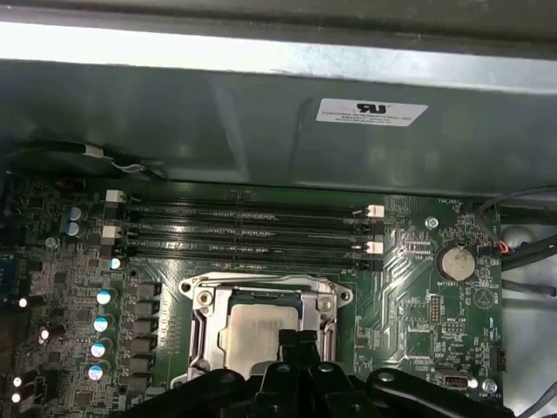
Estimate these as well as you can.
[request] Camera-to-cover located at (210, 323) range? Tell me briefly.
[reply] 19.6 cm from the camera.
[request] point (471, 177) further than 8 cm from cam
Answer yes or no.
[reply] yes
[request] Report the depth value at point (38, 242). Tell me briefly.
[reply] That's 20.4 cm.
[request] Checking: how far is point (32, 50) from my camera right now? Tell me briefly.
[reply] Depth: 6.2 cm.
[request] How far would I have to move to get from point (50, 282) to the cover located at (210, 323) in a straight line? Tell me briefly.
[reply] Just about 9.8 cm.
